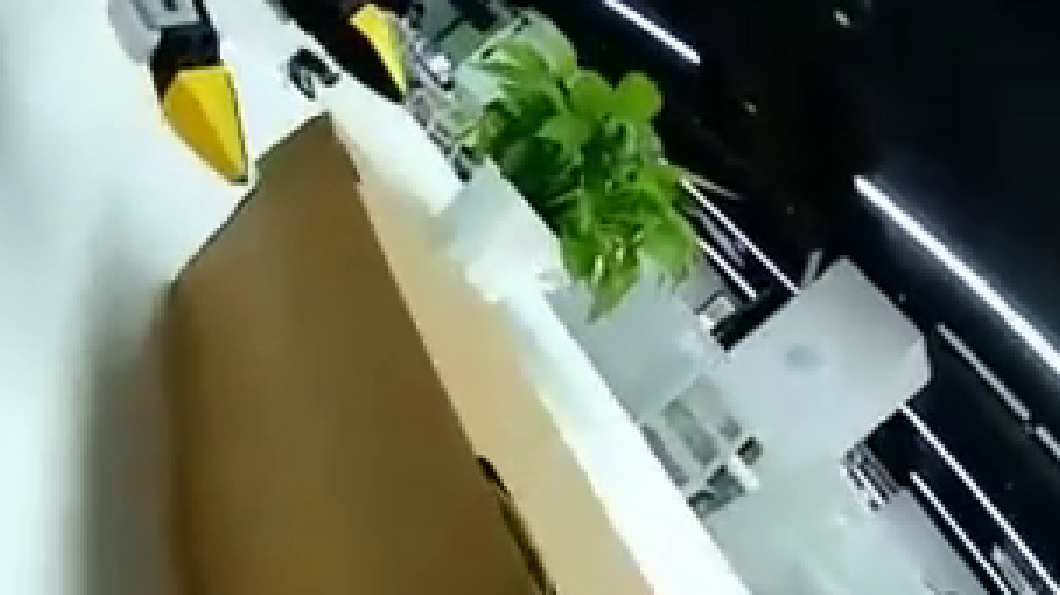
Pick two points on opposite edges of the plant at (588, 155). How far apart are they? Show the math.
Actual span ≈ 19.7 cm
Endpoints: (528, 202), (659, 102)
Span in pixels = √((659 − 528)² + (202 − 102)²) = 165 px
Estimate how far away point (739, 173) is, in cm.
489.8
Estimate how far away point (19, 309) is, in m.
0.20
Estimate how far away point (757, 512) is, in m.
1.23
